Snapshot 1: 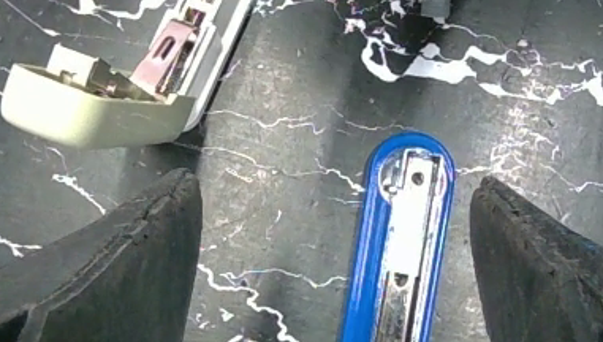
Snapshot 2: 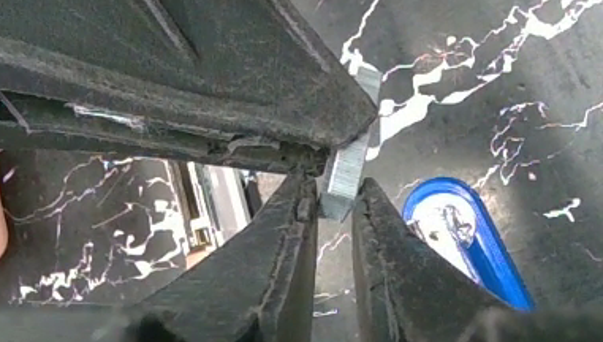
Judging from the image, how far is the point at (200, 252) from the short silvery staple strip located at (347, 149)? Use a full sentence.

From the point at (200, 252) to the short silvery staple strip located at (347, 149) it is 20.7 centimetres.

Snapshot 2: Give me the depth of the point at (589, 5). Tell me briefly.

The depth of the point at (589, 5) is 28.7 centimetres.

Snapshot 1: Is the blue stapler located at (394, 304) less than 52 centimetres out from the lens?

Yep.

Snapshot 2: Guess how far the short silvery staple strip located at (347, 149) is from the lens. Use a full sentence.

The short silvery staple strip located at (347, 149) is at a depth of 13.9 centimetres.

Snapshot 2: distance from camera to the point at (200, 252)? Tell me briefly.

The depth of the point at (200, 252) is 33.4 centimetres.

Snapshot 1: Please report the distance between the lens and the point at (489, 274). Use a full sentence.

In camera coordinates, the point at (489, 274) has a depth of 12.8 centimetres.

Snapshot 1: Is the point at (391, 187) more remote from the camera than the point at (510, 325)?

Yep.

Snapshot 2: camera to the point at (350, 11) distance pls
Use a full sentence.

Seen from the camera, the point at (350, 11) lies at a depth of 33.1 centimetres.

